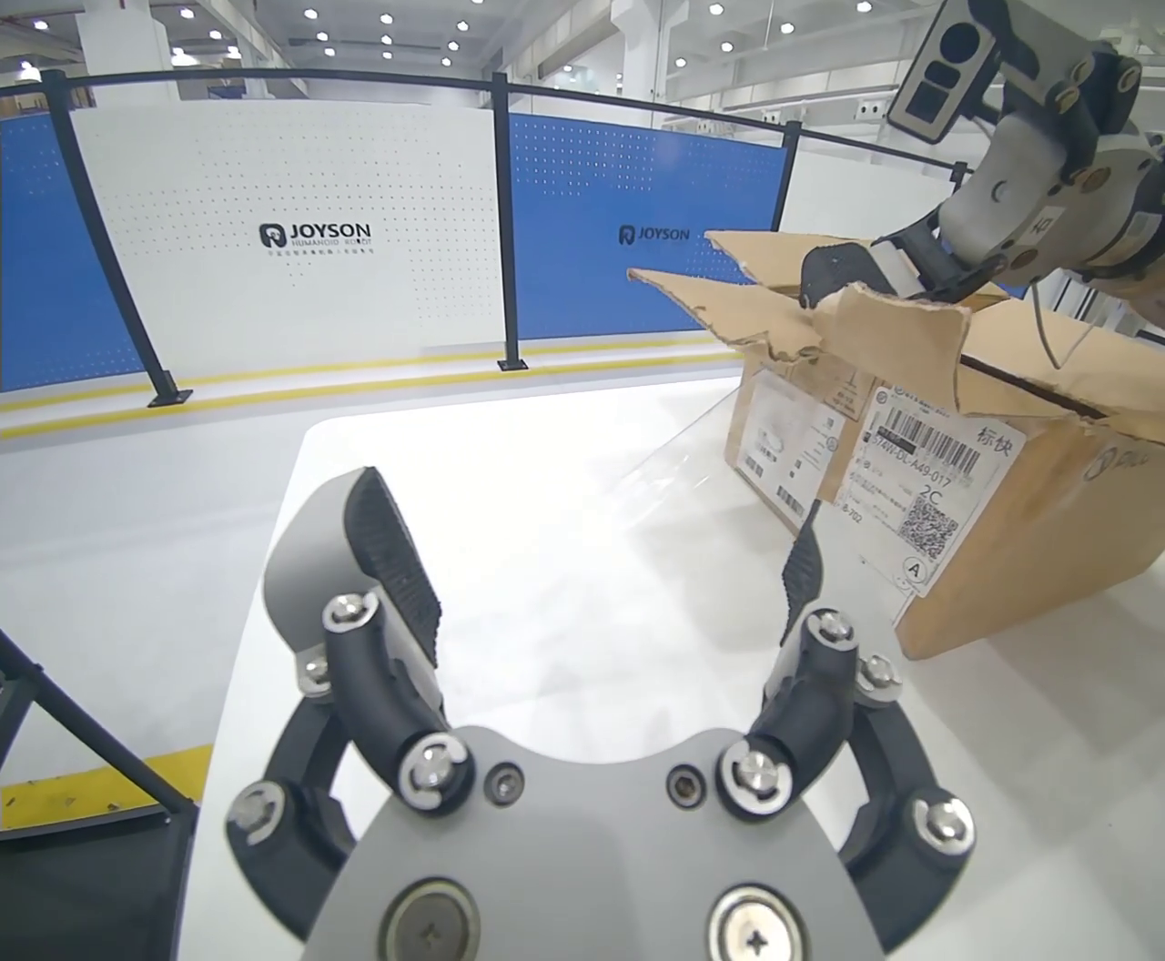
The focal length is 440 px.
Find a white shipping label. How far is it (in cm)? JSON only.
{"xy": [924, 471], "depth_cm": 22.7}
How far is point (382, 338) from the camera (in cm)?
201.5
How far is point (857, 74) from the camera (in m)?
4.317
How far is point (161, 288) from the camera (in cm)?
157.3
